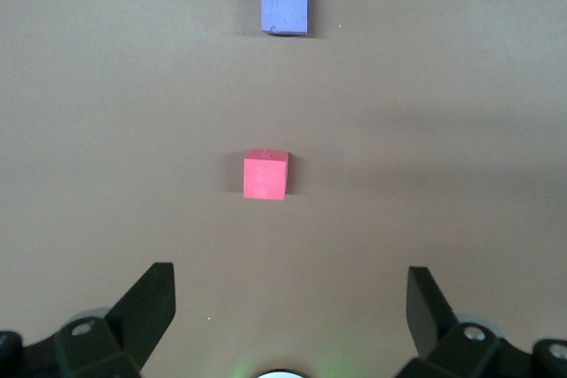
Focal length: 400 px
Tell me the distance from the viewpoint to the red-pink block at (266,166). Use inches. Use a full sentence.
From the viewpoint of this photo, the red-pink block at (266,166) is 22.4 inches away.
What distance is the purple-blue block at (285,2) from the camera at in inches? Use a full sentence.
The scene depth at the purple-blue block at (285,2) is 20.7 inches.
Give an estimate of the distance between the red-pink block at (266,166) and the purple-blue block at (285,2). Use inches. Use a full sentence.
The distance separating the red-pink block at (266,166) and the purple-blue block at (285,2) is roughly 8.9 inches.
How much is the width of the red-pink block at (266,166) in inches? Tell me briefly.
For the red-pink block at (266,166), the width is 2.4 inches.
